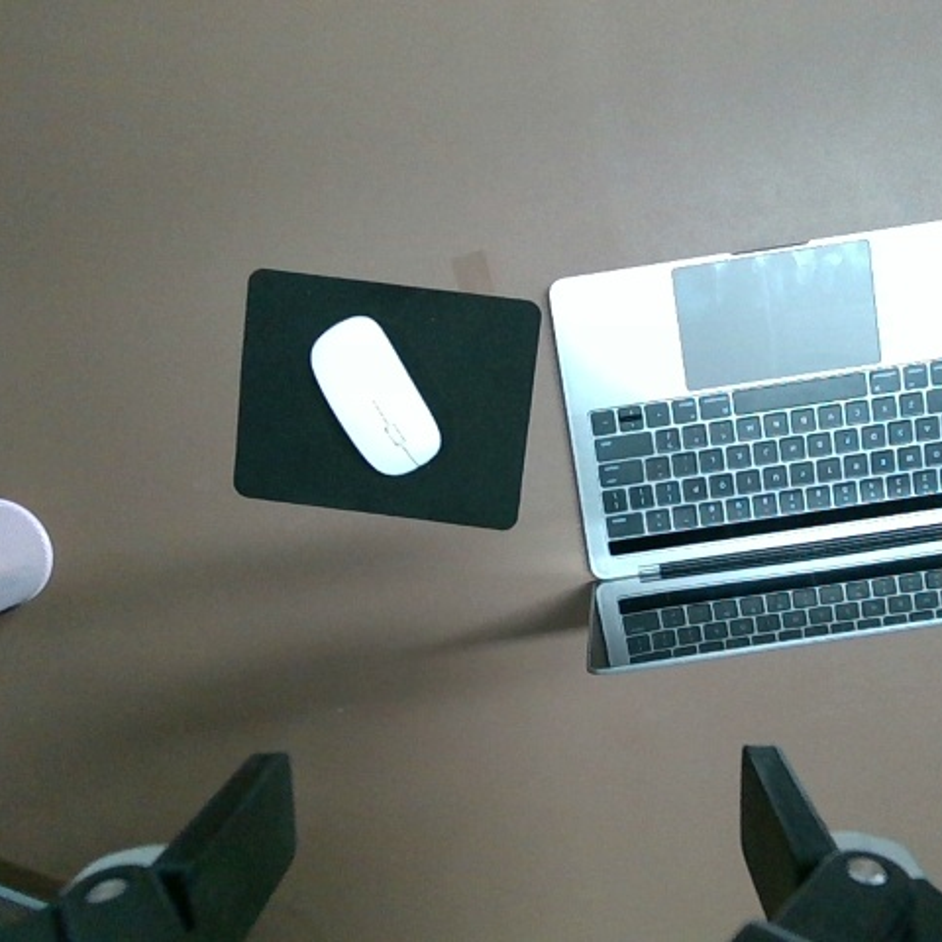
how much to move the arm left or right and up or down so it lines up with the laptop @ 787,413
Give it in metres.
0.161 metres to the right, 0.076 metres up
How much farther forward along the tool axis is the laptop @ 787,413 than the fingertips? Give it in metres.
0.369 metres
